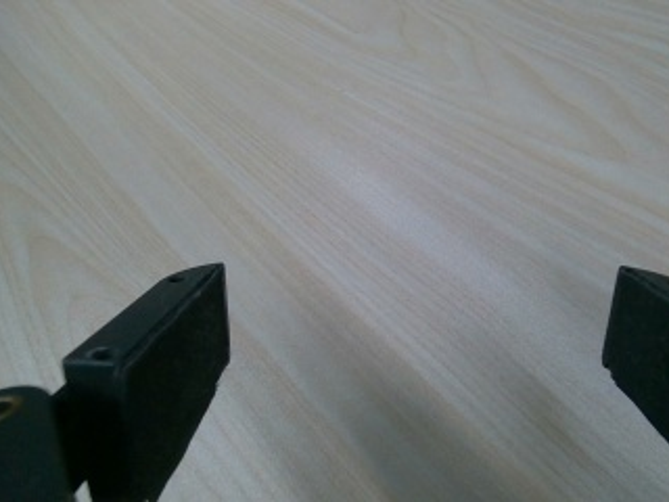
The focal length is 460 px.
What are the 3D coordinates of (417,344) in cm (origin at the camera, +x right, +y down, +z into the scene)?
(2.5, 2.8, 13.5)

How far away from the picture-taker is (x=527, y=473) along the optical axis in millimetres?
113

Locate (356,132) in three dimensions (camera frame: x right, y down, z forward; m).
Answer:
(0.009, -0.046, 0.178)

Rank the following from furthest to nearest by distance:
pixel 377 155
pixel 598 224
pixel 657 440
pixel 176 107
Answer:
pixel 176 107, pixel 377 155, pixel 598 224, pixel 657 440

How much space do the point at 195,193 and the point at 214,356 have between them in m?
0.104

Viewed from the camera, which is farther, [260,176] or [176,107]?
[176,107]

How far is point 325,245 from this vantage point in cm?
15.7

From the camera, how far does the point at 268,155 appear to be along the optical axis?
0.182m

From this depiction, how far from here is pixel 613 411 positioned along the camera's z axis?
0.115m

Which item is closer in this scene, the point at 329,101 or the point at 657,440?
the point at 657,440

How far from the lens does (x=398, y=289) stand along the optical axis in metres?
0.144

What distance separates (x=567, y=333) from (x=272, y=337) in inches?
3.51

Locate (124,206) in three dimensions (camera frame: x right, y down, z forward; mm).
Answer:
(-82, -18, 185)

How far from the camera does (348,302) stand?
5.73 inches

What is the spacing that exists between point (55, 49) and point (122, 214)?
0.426ft

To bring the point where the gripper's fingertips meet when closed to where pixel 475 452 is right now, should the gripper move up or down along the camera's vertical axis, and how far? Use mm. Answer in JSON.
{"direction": "down", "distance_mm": 45}

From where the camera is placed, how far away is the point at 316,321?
0.476 feet

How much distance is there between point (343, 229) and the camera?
159 millimetres

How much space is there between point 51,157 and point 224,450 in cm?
15.4

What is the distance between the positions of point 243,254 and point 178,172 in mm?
51

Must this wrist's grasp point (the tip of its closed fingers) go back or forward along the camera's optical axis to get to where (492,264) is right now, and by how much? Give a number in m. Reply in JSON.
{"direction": "forward", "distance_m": 0.030}

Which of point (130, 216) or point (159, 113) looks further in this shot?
point (159, 113)

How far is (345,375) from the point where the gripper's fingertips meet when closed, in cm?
4.0

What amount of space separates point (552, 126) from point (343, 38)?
102 mm

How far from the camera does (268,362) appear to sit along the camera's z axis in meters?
0.142

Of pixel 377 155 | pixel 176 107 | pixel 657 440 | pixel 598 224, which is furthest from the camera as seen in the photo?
pixel 176 107

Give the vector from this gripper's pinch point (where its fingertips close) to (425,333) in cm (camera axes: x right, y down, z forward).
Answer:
(1.0, 1.6, 2.4)
